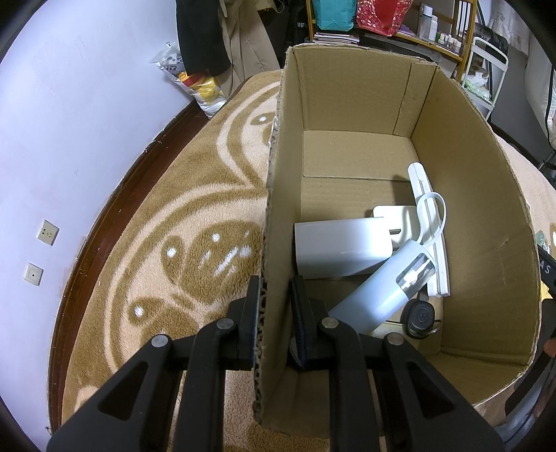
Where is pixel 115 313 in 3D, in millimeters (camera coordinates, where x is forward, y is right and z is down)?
(182, -185, 100)

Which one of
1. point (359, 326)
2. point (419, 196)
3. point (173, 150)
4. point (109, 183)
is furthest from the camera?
point (173, 150)

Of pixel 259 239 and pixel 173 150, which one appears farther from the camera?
pixel 173 150

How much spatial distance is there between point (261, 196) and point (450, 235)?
0.608 ft

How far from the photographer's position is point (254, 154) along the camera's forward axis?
0.24 meters

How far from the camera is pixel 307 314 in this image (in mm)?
81

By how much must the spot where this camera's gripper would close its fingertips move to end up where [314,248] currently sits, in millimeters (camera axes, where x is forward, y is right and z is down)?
(-6, 24, -22)

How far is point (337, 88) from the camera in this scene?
16.8 centimetres

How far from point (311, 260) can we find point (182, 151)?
260 mm

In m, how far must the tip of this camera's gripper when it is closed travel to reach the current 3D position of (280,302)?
0.04

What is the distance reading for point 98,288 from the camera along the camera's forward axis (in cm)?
20.2

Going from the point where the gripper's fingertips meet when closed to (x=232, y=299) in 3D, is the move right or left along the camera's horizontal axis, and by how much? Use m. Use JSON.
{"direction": "left", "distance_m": 0.036}

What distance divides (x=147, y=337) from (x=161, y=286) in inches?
2.27

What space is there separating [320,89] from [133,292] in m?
0.29

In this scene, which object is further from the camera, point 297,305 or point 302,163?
point 302,163

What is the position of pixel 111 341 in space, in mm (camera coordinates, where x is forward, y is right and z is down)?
(166, -190, 133)

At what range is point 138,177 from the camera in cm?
85.4

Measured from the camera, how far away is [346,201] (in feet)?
0.61

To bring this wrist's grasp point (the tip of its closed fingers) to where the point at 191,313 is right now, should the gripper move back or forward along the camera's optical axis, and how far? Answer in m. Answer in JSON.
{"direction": "forward", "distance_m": 0.043}

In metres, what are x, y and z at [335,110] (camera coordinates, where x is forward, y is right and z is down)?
(0.195, 0.064, -0.121)

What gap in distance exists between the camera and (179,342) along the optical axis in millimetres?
68

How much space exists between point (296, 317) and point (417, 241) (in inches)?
4.27

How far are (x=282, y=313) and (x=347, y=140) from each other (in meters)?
0.20

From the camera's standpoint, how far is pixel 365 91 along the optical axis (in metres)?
0.16

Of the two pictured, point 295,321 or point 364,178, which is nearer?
point 295,321

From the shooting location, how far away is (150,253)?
0.687 feet

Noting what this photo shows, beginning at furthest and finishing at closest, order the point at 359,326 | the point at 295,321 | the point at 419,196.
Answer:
1. the point at 419,196
2. the point at 359,326
3. the point at 295,321
